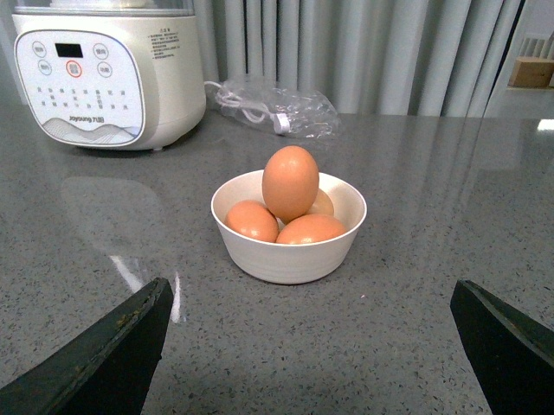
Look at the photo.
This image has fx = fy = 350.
Estimate the camera's range to the bowl.
226mm
Judging from the image, how far is pixel 258,316 from pixel 326,312?
46mm
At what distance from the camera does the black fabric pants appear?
No black fabric pants in this image
distance from pixel 245,382 to pixel 487,87?
692mm
